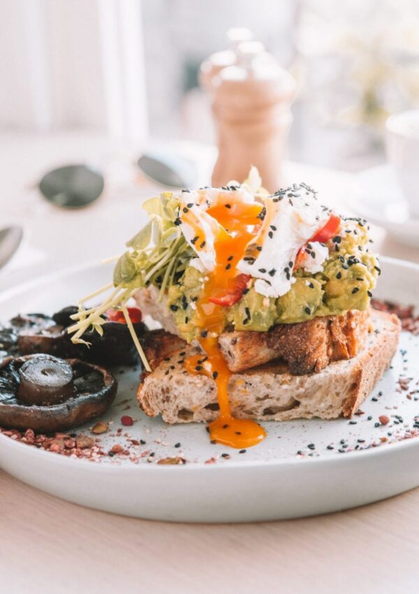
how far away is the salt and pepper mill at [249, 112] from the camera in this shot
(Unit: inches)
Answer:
31.4 inches, roughly.
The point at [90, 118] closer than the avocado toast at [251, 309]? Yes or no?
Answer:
no
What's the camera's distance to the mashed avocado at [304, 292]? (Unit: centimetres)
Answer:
About 55.5 centimetres from the camera.
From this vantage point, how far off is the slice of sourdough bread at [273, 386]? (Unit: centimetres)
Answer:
56.5 centimetres from the camera.
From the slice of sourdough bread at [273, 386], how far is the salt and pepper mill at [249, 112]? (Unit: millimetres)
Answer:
About 289 millimetres, straight-line.
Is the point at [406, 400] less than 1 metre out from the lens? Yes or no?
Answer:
yes
